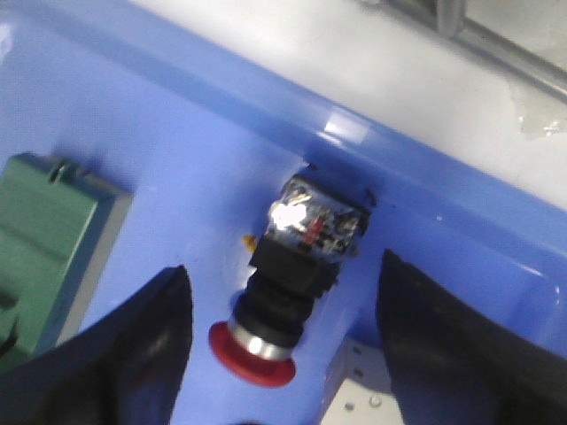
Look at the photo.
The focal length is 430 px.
<question>I need to know: is the spot at 400,339 nearer the camera than the green block at 49,240 is?
A) Yes
B) No</question>
<answer>A)</answer>
<question>distance from camera to the spot at 69,355?
A) 0.049 m
B) 0.033 m
C) 0.023 m
D) 0.073 m</question>
<answer>D)</answer>
<question>So which is further, the spot at 49,59 or the spot at 161,19?
A) the spot at 49,59
B) the spot at 161,19</question>
<answer>A)</answer>
<question>what depth is the spot at 400,126 at
A) 0.337 m
B) 0.106 m
C) 0.189 m</question>
<answer>C)</answer>
<question>Quick check: how far is the green block at 49,240 from the spot at 161,19?
A) 0.172 m
B) 0.298 m
C) 0.100 m</question>
<answer>C)</answer>
<question>What's the z-distance of the spot at 41,218 from the camera?
A) 0.179 m
B) 0.094 m
C) 0.026 m
D) 0.050 m</question>
<answer>A)</answer>
<question>Estimate the camera's range to the spot at 190,269.
A) 0.386 m
B) 0.204 m</question>
<answer>B)</answer>
